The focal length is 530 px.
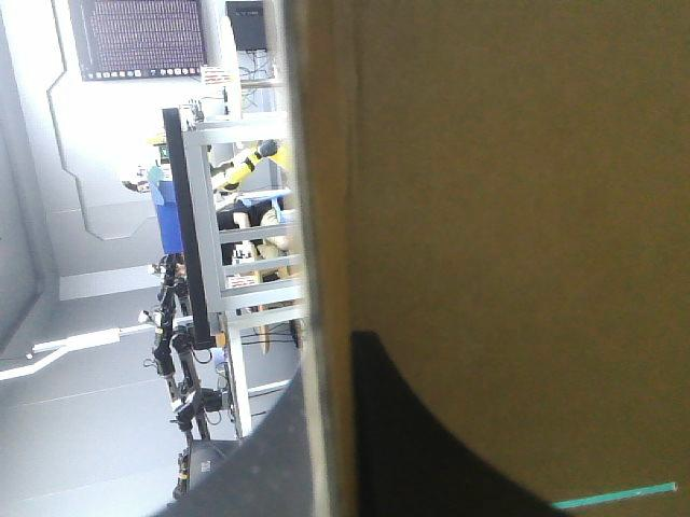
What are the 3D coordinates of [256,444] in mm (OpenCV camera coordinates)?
(-12, 30, 76)

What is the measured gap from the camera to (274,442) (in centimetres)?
7.6

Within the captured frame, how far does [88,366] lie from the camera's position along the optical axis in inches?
133.34

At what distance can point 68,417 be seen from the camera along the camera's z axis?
2.981 m

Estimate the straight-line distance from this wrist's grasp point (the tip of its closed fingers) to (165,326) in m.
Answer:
1.866

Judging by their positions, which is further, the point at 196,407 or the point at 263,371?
the point at 263,371

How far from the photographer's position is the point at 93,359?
11.334 feet

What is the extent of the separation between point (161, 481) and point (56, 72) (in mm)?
3225

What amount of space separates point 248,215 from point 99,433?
1462mm

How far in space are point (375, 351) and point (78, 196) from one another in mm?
4871

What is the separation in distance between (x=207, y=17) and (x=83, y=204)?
73.33 inches

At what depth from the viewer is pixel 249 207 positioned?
3393 millimetres

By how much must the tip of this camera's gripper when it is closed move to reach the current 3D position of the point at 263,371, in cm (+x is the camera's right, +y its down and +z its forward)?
(-41.9, 72.4, 277.6)

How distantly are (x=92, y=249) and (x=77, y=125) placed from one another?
1040mm

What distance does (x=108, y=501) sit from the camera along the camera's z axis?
2482mm

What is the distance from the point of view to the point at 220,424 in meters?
2.269

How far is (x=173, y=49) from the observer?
14.581 feet

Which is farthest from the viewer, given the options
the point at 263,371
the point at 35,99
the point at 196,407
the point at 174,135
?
the point at 35,99

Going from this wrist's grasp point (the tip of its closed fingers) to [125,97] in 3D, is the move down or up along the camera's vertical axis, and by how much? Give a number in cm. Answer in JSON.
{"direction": "up", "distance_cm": 113.7}

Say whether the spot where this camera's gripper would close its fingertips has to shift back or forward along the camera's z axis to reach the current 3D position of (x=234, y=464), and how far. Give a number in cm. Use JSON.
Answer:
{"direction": "back", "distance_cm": 5.0}

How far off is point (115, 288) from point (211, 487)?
15.769 ft

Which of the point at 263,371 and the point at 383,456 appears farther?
the point at 263,371

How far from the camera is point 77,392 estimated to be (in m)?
3.166

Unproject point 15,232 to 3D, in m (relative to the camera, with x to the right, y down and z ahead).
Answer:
(-2.556, 0.000, 4.241)

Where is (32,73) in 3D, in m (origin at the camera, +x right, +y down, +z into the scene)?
(-2.365, -1.221, 4.145)

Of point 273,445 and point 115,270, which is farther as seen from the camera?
point 115,270

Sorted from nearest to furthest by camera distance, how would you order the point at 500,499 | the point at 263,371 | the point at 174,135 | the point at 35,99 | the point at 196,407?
the point at 500,499 → the point at 174,135 → the point at 196,407 → the point at 263,371 → the point at 35,99
